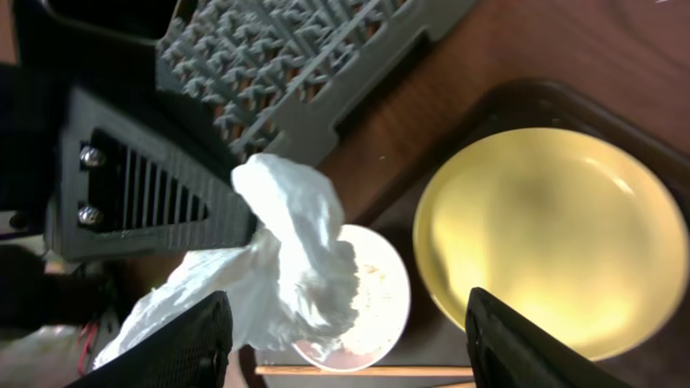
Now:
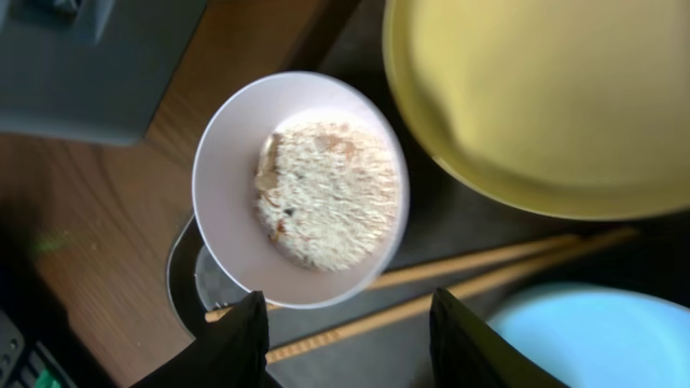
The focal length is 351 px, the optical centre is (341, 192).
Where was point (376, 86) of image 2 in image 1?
[405, 240]
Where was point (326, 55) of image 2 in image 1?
[379, 216]
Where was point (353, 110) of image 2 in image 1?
[388, 254]
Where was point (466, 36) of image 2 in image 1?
[463, 226]
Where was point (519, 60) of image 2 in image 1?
[492, 248]
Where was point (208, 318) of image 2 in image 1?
[258, 370]
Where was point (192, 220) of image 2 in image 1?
hidden
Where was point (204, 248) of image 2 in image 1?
hidden
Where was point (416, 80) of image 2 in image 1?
[430, 245]
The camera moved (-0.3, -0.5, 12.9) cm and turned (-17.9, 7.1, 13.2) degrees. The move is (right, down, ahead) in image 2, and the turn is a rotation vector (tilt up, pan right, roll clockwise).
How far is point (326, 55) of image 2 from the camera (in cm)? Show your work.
In image 1: (379, 216)
Lens distortion: small
Without the rotation = (379, 216) rotated by (17.9, -7.1, -13.2) degrees = (328, 101)
Shift in y = 101 - 55 = 46 px
Pixels from centre = 101 - 192 = -91 px
Depth = (focal length × move down - pixels from centre × move ahead) / shift = (351 × (-0.5) - (-91) × 12.9) / 46 = (-175.5 - (-1173.9)) / 46 = 998.4 / 46 = 21.7 cm
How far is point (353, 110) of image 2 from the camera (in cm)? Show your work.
In image 1: (388, 254)
Lens distortion: small
Without the rotation = (388, 254) rotated by (17.9, -7.1, -13.2) degrees = (344, 137)
Shift in y = 137 - 110 = 27 px
Pixels from centre = 137 - 192 = -55 px
Depth = (focal length × move down - pixels from centre × move ahead) / shift = (351 × (-0.5) - (-55) × 12.9) / 27 = (-175.5 - (-709.5)) / 27 = 534 / 27 = 19.8 cm
